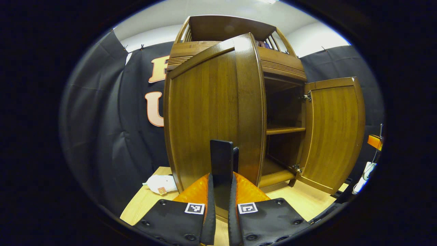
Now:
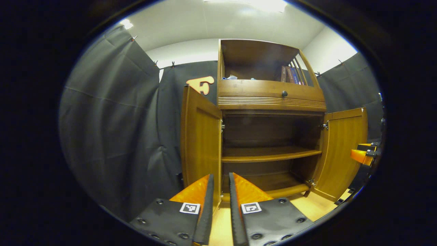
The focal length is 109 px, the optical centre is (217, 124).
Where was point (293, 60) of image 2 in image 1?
[268, 37]
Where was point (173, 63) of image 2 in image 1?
[142, 46]
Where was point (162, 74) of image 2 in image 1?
[129, 58]
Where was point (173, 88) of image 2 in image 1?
[138, 70]
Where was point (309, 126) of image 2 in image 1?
[287, 101]
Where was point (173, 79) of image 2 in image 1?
[140, 60]
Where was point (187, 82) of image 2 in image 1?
[153, 61]
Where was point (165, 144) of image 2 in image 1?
[128, 129]
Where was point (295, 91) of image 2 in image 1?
[268, 55]
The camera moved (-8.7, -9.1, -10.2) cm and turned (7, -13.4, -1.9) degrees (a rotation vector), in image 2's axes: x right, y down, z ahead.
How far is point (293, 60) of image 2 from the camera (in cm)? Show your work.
In image 1: (268, 37)
Lens distortion: too large to triangulate
Depth by eye ~ 58.0 cm
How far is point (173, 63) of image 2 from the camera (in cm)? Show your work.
In image 1: (142, 46)
Lens distortion: too large to triangulate
Depth by eye ~ 107.5 cm
